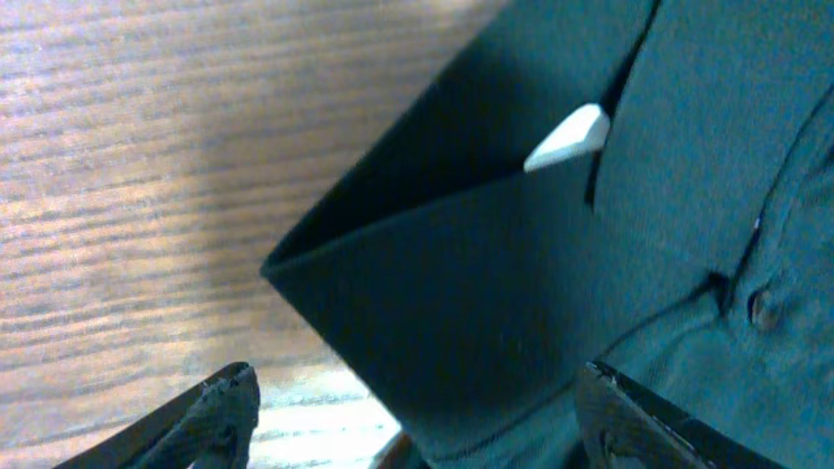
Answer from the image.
Query: lateral delta fingertips to the white tag at 568,137
I need it in centimetres. A rough figure will do. Reply in plain English.
Result: The left/right displacement of the white tag at 568,137 relative to the tool tip is 5 cm to the right.
Query: Please report the up or down distance, in the wrist camera image, between the gripper's pointing line and the white tag at 568,137. I need it in centimetres. A rough figure will do. Reply in plain English.
Result: Measured in the wrist cam image, the white tag at 568,137's vertical distance from the end effector's aim line is 4 cm up.
Query: How far in the gripper's pointing direction does the white tag at 568,137 lie beyond the fingertips? I need it in centimetres. A rough figure will do. Reply in plain English.
Result: In the pointing direction, the distance still to close between the jaws and the white tag at 568,137 is 6 cm.
